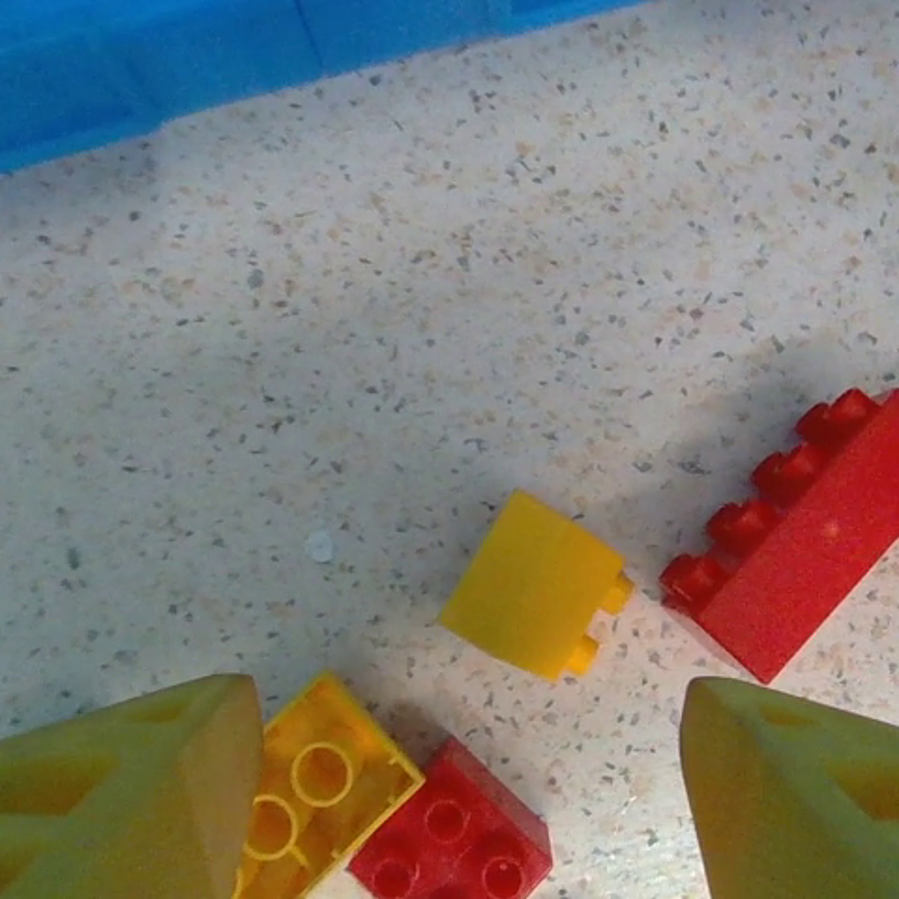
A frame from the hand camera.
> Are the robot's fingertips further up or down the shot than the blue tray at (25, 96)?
In the shot, the robot's fingertips appear further down.
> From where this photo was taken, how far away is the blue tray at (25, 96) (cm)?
About 15.4 centimeters from the camera.
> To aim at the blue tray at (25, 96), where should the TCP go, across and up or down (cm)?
Needs 9.5 centimeters to the left and 7.0 centimeters up to point at the blue tray at (25, 96).
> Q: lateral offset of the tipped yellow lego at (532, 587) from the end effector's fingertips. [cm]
Roughly 1.3 centimeters to the right.
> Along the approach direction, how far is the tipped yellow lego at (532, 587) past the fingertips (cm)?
About 5.1 centimeters, forward only.
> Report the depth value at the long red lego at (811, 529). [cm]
Its depth is about 14.3 centimeters.
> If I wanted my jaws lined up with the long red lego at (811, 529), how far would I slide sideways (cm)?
About 6.8 centimeters to the right, I think.
